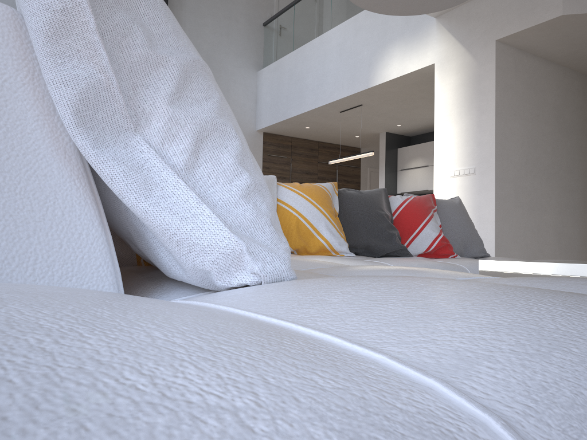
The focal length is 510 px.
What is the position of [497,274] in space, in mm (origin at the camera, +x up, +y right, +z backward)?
(-165, 620, -1547)

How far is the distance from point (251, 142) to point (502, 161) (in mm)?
4894

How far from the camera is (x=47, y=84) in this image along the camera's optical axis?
51 centimetres

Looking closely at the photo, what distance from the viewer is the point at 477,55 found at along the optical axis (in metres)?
5.02

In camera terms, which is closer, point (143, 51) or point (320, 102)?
point (143, 51)

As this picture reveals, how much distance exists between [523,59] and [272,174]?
15.9ft

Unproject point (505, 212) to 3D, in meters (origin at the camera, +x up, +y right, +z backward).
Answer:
(0.07, 2.03, -4.85)

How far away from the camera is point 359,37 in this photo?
659cm

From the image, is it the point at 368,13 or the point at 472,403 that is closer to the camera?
the point at 472,403

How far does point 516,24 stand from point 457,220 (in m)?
2.56

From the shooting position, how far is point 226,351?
201 millimetres

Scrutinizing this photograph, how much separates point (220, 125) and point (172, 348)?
0.45 m

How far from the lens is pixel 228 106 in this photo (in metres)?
0.67

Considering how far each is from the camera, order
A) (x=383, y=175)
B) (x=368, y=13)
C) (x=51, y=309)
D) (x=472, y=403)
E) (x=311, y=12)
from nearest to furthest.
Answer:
(x=472, y=403)
(x=51, y=309)
(x=368, y=13)
(x=311, y=12)
(x=383, y=175)

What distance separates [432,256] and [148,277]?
2.39m

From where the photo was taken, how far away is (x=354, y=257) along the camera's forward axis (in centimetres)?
245

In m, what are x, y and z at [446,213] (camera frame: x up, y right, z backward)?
(0.04, 0.95, -3.17)

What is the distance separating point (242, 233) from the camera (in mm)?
569

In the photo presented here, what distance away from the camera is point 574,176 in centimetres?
554

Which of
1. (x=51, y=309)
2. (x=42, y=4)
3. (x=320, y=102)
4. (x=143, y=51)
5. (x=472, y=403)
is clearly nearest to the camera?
(x=472, y=403)

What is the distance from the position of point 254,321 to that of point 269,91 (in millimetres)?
8540

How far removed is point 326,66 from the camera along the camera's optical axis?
23.6 feet

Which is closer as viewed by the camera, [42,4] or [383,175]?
[42,4]
